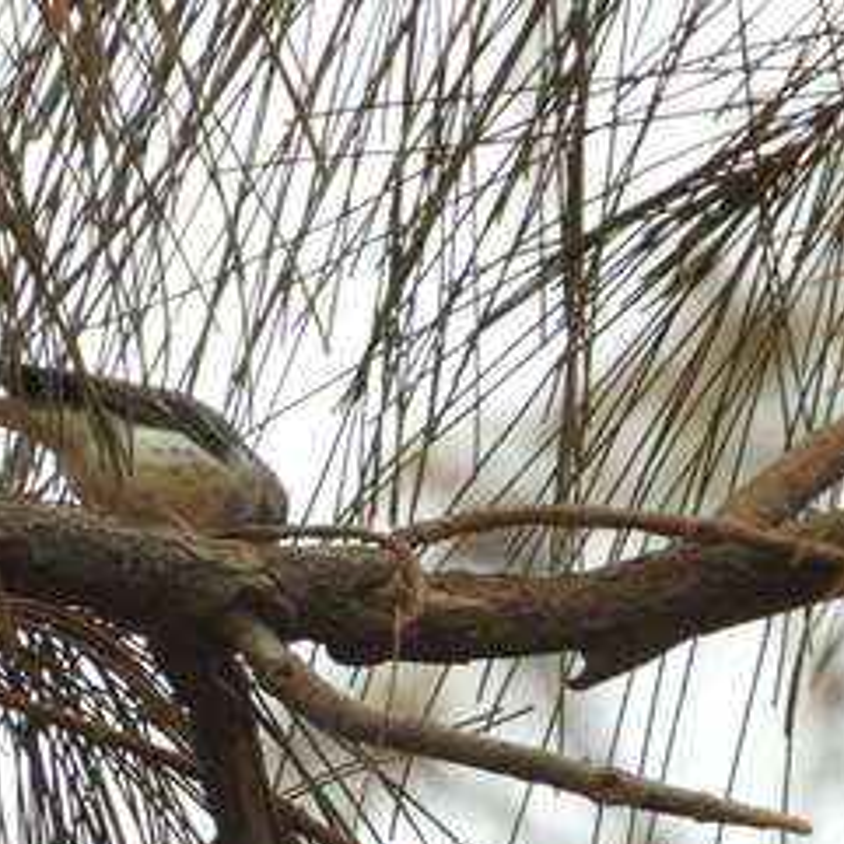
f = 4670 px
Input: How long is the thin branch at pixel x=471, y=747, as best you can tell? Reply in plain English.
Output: Measured end to end, the thin branch at pixel x=471, y=747 is approximately 14.9 cm.
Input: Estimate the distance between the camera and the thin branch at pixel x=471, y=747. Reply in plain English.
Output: The distance from the camera to the thin branch at pixel x=471, y=747 is 112.8 cm.
